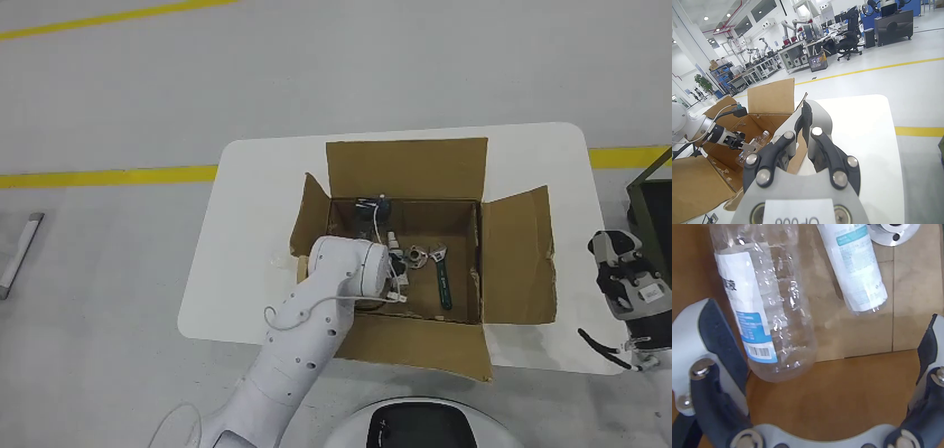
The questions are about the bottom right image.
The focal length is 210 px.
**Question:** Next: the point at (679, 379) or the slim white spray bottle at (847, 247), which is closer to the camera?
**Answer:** It's the point at (679, 379).

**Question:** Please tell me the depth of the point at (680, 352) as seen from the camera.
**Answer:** 8.6 cm, roughly.

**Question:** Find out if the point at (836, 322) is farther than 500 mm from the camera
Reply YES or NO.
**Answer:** NO

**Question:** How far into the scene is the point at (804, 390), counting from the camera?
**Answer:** Looks like 24.0 cm.

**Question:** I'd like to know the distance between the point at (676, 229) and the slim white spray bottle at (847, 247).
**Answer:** Estimated: 13.5 cm.

